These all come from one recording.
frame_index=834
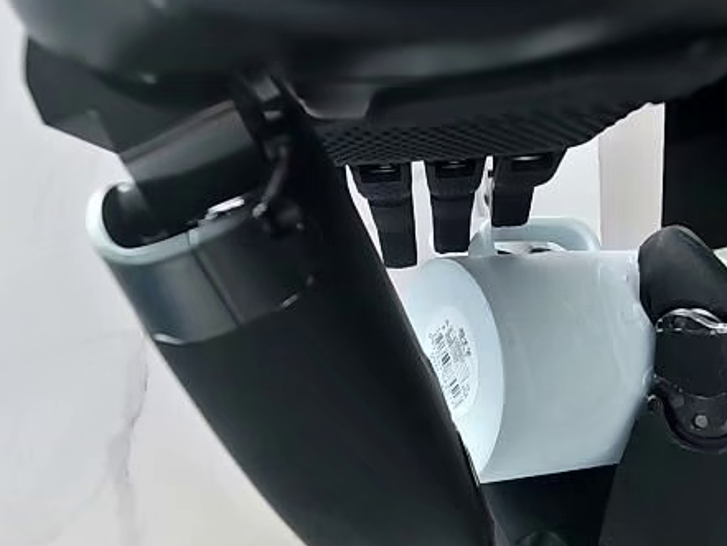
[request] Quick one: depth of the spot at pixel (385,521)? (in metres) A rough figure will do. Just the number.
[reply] 0.08
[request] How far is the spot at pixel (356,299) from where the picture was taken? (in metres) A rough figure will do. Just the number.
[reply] 0.07
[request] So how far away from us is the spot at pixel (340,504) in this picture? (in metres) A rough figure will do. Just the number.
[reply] 0.07
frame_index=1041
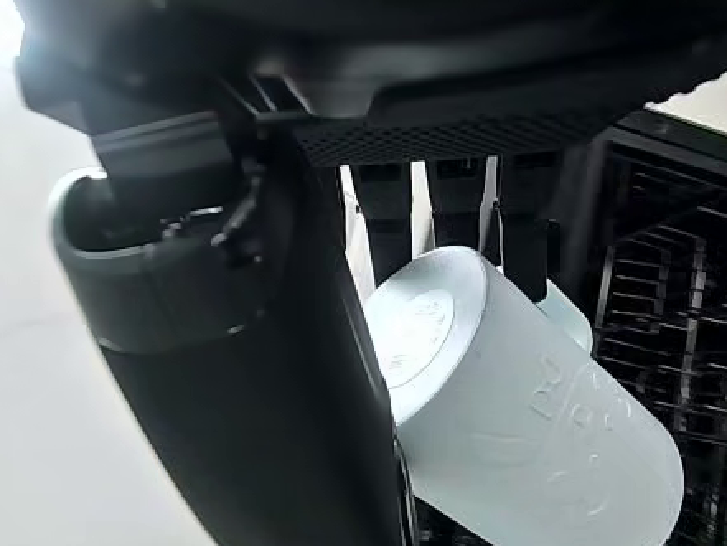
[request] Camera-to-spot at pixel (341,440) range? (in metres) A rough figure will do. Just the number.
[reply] 0.07
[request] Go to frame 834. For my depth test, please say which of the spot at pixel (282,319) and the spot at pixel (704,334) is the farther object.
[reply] spot at pixel (704,334)
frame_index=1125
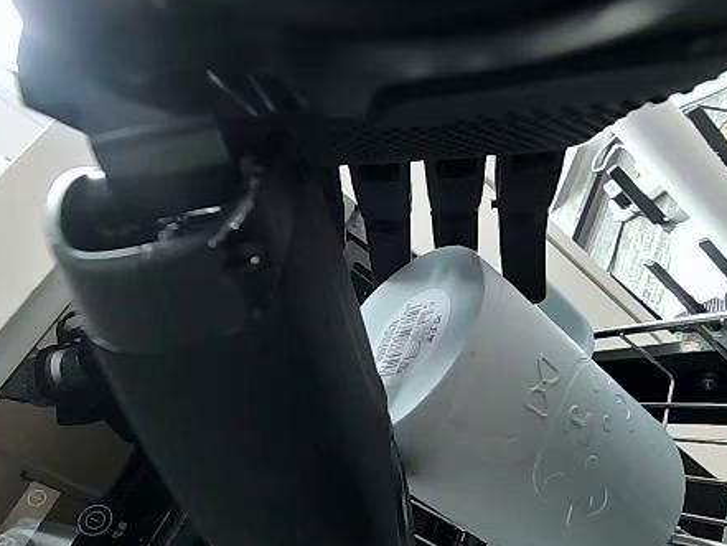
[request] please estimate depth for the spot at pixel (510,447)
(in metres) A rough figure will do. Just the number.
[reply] 0.10
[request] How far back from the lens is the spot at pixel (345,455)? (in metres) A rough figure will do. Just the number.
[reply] 0.07
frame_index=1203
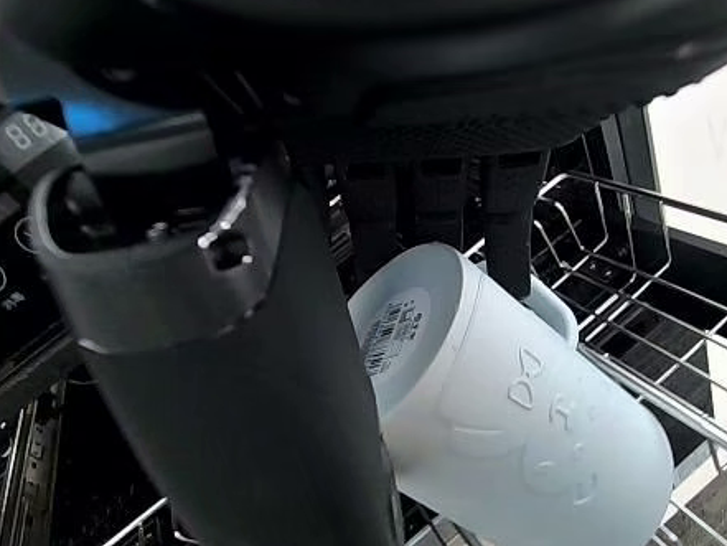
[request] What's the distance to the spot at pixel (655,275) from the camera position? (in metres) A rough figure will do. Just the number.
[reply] 0.27
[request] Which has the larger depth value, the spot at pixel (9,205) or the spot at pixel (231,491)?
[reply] spot at pixel (9,205)
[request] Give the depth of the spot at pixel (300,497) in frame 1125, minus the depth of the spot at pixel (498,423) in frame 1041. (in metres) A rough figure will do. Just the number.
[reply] -0.03
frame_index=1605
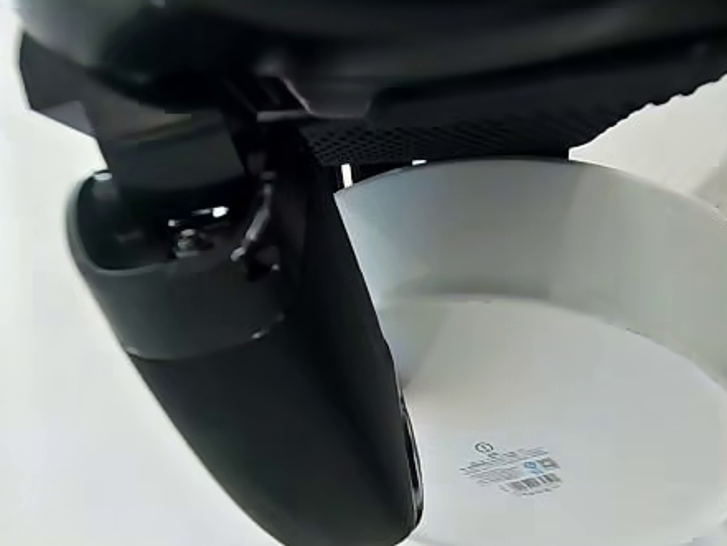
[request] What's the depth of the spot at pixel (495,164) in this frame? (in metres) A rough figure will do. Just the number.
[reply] 0.09
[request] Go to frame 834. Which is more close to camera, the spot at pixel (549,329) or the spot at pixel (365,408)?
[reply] spot at pixel (365,408)
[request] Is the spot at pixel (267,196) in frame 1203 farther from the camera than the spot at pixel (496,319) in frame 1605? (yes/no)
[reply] no
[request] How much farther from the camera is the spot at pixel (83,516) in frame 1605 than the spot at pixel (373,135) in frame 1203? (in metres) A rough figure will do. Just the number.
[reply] 0.48
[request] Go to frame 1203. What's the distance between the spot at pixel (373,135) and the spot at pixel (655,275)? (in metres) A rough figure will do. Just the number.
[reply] 0.26
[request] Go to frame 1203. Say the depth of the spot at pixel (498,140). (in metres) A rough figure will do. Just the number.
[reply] 0.07
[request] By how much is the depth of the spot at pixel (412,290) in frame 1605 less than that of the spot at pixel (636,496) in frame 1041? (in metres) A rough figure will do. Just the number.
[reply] 0.04
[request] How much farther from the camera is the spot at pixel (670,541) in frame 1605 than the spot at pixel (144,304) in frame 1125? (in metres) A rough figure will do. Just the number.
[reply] 0.06
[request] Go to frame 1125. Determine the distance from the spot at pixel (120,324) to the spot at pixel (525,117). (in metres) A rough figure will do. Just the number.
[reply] 0.05
